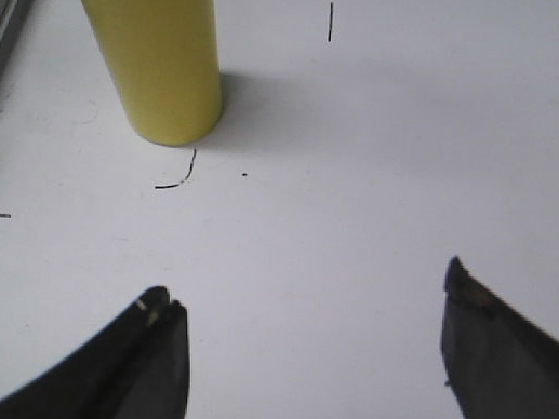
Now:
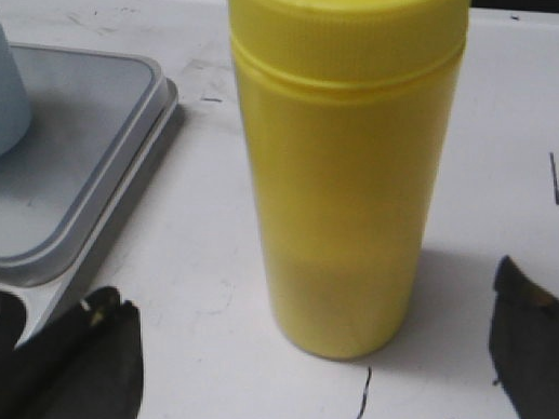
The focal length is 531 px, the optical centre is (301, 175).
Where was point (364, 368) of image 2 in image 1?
[192, 149]
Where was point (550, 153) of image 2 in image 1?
[331, 3]
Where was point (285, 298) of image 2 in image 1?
[131, 107]
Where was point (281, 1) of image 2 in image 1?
out of view
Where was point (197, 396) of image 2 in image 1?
[81, 173]
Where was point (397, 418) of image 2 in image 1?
[211, 175]
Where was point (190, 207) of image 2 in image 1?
[59, 48]
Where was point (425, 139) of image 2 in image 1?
[191, 4]
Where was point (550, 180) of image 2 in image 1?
[326, 20]
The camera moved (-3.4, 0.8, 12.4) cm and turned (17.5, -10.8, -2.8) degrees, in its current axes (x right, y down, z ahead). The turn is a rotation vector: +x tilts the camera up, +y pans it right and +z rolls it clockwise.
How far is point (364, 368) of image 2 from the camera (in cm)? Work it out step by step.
Same point in image 1: (192, 149)
Lens distortion: small
Corrected for the turn = (192, 149) rotated by (-17.5, 10.8, 2.8) degrees = (290, 311)
Parallax in x = 290 − 364 = -74 px
Pixels from centre = 290 − 301 = -11 px
Depth = (focal length × move right − pixels from centre × move ahead) / parallax = (531 × (-3.4) − (-11) × 12.4) / (-74) = (-1805.4 − (-136.4)) / (-74) = -1669 / (-74) = 22.6 cm
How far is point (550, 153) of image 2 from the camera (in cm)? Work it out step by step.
Same point in image 1: (331, 3)
Lens distortion: small
Corrected for the turn = (331, 3) rotated by (-17.5, 10.8, 2.8) degrees = (435, 173)
Parallax in x = 435 − 550 = -115 px
Pixels from centre = 435 − 301 = 134 px
Depth = (focal length × move right − pixels from centre × move ahead) / parallax = (531 × (-3.4) − 134 × 12.4) / (-115) = (-1805.4 − 1661.6) / (-115) = -3467 / (-115) = 30.1 cm
